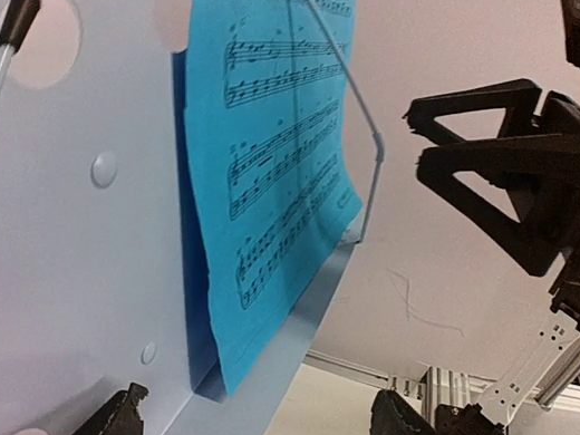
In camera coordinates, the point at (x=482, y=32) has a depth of 44 centimetres.
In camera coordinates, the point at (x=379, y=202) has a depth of 59 centimetres.
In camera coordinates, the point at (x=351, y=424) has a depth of 60 centimetres.
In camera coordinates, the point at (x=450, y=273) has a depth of 61 centimetres.
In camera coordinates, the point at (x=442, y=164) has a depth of 15 centimetres.
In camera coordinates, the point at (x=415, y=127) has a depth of 20 centimetres.
